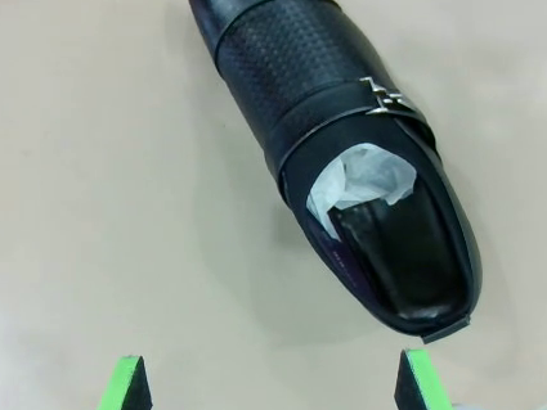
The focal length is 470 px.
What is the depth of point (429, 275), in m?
0.223
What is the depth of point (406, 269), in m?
0.225
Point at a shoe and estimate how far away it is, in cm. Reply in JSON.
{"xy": [322, 104], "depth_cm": 21.3}
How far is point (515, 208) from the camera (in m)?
0.278
